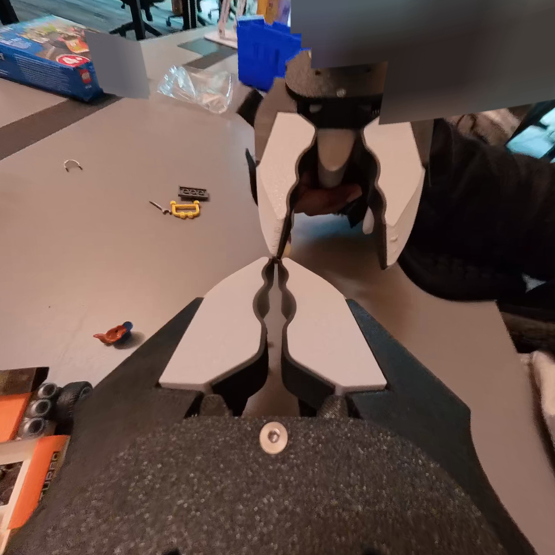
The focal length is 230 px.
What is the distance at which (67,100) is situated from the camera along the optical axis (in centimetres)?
33.9

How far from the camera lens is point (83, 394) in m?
0.133

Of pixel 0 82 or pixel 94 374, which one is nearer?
pixel 94 374

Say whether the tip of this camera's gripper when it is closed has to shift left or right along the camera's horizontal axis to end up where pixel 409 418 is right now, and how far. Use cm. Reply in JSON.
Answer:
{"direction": "right", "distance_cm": 3.3}

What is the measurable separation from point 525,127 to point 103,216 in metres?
0.946

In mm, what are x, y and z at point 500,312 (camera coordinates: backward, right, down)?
(-262, 252, 40)

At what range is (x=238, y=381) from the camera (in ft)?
0.220

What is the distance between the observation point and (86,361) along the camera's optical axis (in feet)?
0.507

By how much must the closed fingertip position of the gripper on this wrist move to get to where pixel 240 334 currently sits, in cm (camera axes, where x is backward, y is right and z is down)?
(6.5, -1.1, 2.9)

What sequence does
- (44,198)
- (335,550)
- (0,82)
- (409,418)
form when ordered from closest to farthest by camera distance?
(335,550) → (409,418) → (44,198) → (0,82)

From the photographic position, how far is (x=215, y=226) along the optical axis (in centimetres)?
25.2

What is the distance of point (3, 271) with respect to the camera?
177 millimetres

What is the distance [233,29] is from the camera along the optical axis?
34.26 inches

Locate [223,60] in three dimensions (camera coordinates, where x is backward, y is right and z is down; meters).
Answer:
(-0.650, -0.150, -0.605)

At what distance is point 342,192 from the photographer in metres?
0.193

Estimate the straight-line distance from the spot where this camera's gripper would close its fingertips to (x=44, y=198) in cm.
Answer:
25.0

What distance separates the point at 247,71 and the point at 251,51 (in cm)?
3.8

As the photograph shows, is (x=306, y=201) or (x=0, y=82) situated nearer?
(x=306, y=201)

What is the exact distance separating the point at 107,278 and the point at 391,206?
0.214 meters

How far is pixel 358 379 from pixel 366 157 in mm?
124

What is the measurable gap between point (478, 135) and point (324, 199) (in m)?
0.625

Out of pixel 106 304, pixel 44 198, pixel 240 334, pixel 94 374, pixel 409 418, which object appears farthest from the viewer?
pixel 44 198

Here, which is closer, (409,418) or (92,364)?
(409,418)

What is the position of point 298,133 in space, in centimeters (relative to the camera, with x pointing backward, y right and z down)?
(-13.8, 1.3, -8.5)

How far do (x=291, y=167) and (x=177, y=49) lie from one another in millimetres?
789

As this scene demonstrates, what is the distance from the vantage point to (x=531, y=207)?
0.752 ft

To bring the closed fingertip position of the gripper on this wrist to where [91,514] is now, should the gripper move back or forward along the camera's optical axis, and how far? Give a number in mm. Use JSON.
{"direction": "back", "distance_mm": 105}
